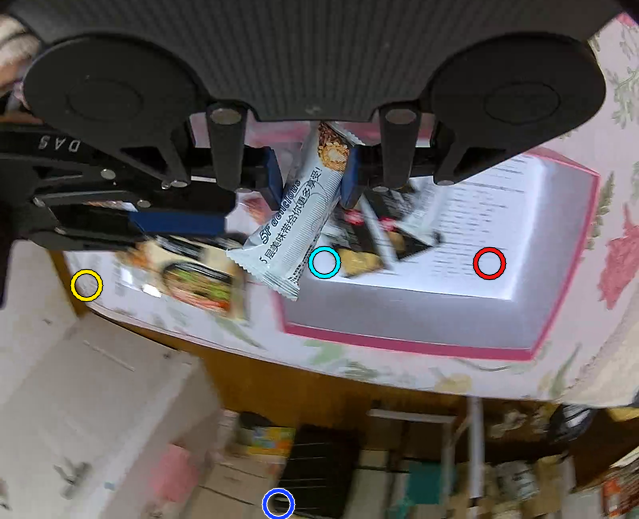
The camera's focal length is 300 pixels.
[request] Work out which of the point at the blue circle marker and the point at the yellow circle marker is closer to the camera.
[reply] the point at the yellow circle marker
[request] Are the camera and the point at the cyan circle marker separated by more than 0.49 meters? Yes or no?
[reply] no
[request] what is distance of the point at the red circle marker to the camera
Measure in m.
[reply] 0.318 meters
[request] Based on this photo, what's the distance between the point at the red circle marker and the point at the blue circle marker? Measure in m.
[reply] 1.356 meters
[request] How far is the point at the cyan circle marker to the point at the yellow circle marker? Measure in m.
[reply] 0.631 meters
